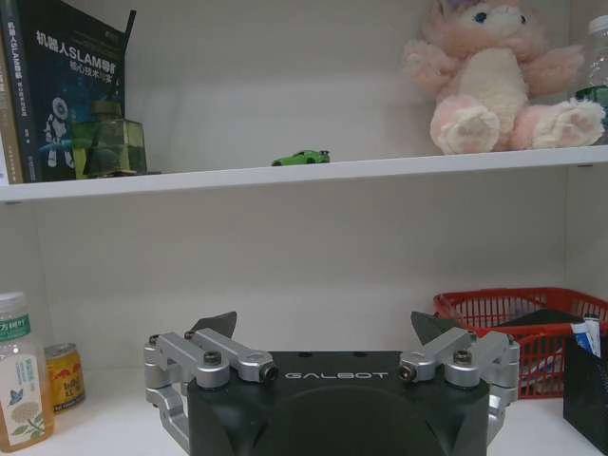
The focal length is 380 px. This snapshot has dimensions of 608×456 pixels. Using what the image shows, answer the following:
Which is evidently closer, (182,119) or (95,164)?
(95,164)

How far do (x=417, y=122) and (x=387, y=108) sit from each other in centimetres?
5.8

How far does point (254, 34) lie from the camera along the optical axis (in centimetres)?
63.4

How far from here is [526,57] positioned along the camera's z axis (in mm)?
535

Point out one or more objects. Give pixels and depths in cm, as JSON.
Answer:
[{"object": "tiny green toy car", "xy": [301, 158], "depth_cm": 50.2}]

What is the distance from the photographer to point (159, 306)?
0.697m

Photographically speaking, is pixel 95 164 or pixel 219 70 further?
pixel 219 70

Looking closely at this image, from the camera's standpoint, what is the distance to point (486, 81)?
51.3cm

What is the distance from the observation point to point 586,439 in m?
0.446

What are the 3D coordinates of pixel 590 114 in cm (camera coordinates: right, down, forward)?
(33.1, -13.7, 42.8)

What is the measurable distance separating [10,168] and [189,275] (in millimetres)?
312

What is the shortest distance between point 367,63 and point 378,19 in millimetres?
73

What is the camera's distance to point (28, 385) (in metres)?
0.491

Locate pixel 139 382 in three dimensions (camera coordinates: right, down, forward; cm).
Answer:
(-29.3, 26.4, 65.5)

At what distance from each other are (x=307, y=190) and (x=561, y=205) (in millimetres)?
454

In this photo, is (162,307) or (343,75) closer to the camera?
(343,75)

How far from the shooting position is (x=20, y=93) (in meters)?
0.473

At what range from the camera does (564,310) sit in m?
0.642
